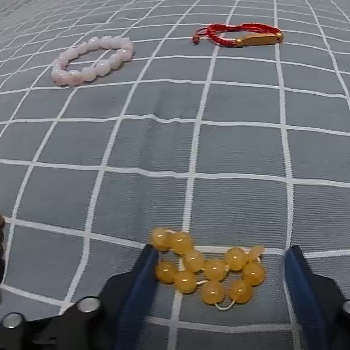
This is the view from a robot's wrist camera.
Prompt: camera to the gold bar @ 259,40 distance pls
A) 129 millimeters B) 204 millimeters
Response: B

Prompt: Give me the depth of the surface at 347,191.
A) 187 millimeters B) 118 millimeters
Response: B

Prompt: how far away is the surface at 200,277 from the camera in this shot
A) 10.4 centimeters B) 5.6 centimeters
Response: A

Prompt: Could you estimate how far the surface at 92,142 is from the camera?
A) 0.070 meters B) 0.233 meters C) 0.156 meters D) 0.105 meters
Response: C

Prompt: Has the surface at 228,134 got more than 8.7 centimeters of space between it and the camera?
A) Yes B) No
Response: A

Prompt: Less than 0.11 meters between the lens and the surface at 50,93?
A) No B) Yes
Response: A

